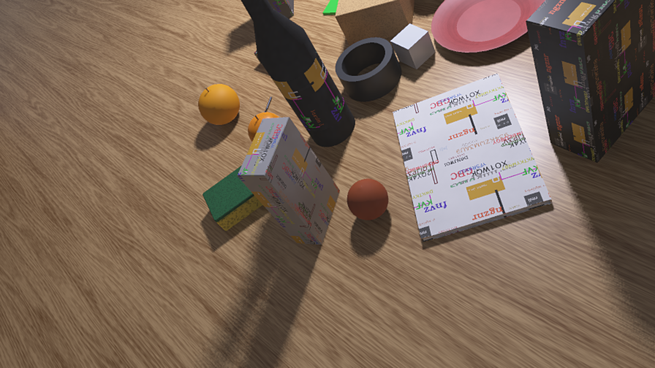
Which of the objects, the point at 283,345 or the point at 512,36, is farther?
the point at 512,36

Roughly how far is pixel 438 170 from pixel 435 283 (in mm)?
166

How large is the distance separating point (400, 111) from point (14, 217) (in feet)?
2.72

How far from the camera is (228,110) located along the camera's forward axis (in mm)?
1026

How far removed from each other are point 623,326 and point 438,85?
0.45 meters

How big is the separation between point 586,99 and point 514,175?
141mm

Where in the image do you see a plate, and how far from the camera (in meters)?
[481,23], 0.935 meters

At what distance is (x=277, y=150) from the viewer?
0.71m

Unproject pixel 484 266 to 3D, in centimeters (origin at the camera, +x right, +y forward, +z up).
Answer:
(18.8, 68.8, -9.8)

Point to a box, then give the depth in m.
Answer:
(289, 180), 0.736 m

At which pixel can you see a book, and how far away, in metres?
(467, 159), 0.779 metres

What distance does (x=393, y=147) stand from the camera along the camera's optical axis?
860 millimetres

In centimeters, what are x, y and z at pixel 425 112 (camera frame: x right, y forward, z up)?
(14.6, 86.3, 10.8)

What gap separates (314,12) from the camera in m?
1.17

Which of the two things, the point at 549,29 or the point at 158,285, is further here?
the point at 158,285

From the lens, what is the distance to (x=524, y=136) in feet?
2.50

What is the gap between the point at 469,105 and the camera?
0.83m

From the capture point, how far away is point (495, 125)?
793mm

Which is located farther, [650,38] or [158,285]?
[158,285]

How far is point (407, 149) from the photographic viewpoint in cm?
83.4
